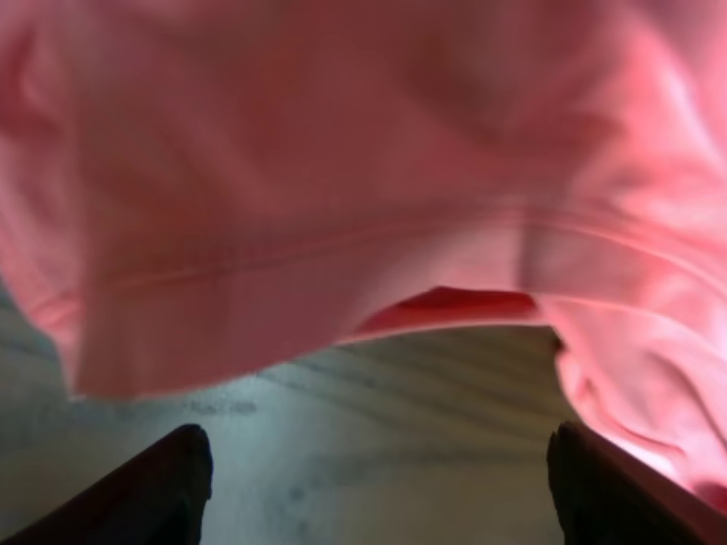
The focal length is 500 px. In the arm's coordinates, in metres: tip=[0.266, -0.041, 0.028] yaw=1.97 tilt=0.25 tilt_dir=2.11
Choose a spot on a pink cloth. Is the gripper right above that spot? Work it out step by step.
Pink cloth: at (261, 166)
Where the gripper would land: (341, 342)
Offset right in the picture ≈ -0.016 m
Offset up in the picture ≈ 0.047 m
Picture right, in the arm's axes = (cos(yaw), sin(yaw)) = (cos(1.97), sin(1.97)) = (-0.389, 0.921)
Picture up, in the arm's axes = (-sin(yaw), cos(yaw)) = (-0.921, -0.389)
Move = offset right × picture right + offset up × picture up = -0.016 × (-0.389, 0.921) + 0.047 × (-0.921, -0.389) = (-0.037, -0.033) m
Target = tip + move = (0.266, -0.041) + (-0.037, -0.033) = (0.229, -0.074) m
Length of the move = √((-0.037)² + (-0.033)²) = 0.050 m
Lined up (within 0.02 m)? 0.050 ≥ 0.02, so no
